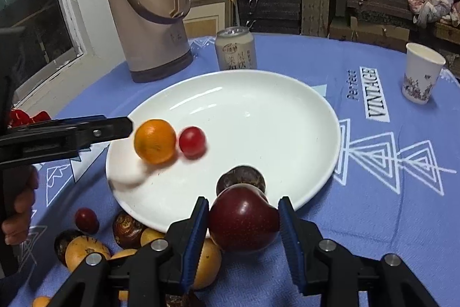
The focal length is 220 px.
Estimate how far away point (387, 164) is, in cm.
20.6
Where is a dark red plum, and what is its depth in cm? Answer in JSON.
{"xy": [244, 222], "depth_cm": 10.7}
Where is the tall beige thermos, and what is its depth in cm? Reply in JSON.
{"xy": [147, 17], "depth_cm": 33.8}
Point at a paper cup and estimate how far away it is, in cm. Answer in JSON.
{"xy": [422, 75], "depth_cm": 24.2}
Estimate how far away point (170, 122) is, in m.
0.294
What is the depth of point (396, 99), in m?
0.287
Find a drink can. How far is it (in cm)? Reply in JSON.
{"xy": [235, 52], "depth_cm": 32.0}
